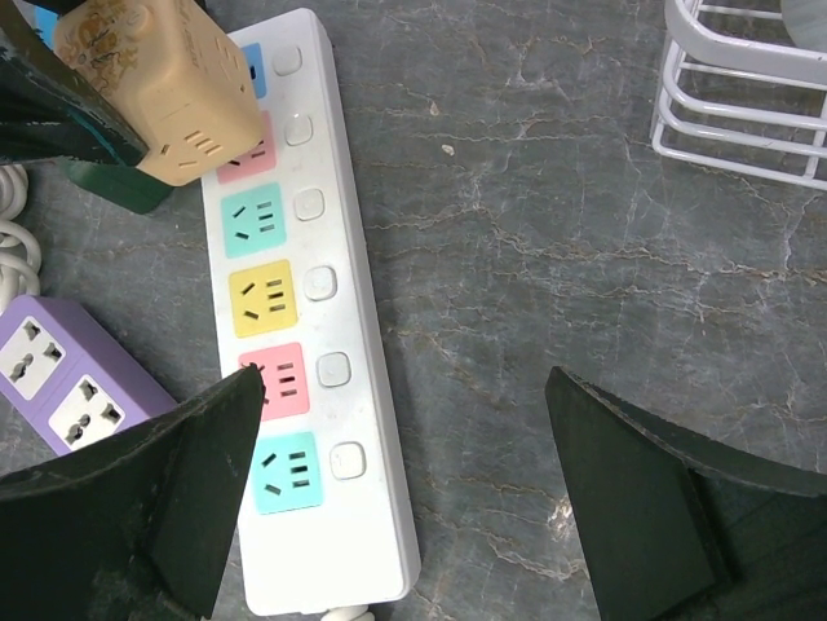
Q1. From the camera's view, which side of the beige cube plug, right or left, is farther from the gripper?
A1. left

Q2. If the beige cube plug slid straight away from the gripper, which way would it move across this image, right or left?
A2. left

Q3. Sorting the white power strip and the beige cube plug by pixel row counted from the top, largest first, which ends up first in the list: the beige cube plug or the white power strip?
A3. the white power strip

